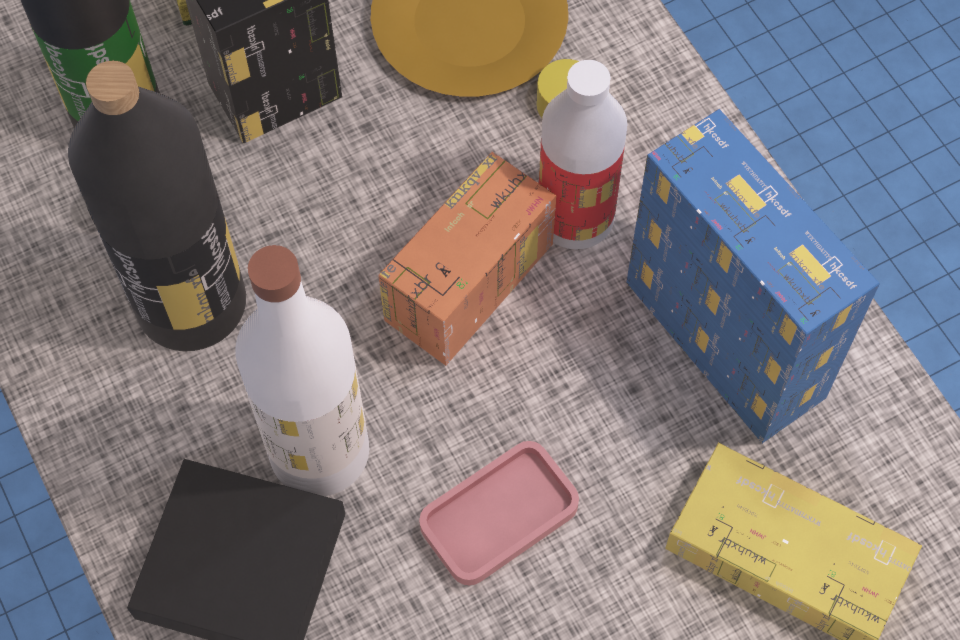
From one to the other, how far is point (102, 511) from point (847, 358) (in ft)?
1.899

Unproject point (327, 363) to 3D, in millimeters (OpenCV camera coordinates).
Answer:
(-98, 28, 1083)

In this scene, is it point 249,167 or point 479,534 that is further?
point 249,167

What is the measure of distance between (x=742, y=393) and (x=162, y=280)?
43.2 cm

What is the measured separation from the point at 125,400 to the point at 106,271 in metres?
0.114

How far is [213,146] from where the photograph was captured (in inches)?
54.68

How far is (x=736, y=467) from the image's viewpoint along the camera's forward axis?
1226 mm

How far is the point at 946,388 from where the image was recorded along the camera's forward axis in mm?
2055

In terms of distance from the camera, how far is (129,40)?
4.201ft

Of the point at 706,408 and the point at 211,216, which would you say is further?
the point at 706,408

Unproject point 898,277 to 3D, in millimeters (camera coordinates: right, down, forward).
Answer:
(527, -53, 2120)

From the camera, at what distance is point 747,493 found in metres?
1.217

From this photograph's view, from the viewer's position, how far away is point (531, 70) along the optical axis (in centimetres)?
140.3

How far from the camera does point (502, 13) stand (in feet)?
4.722

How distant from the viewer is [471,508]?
49.21 inches

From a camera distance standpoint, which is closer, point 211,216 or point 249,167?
point 211,216

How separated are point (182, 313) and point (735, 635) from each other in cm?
46.8

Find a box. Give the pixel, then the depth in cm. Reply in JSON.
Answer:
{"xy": [468, 258], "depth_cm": 125.2}
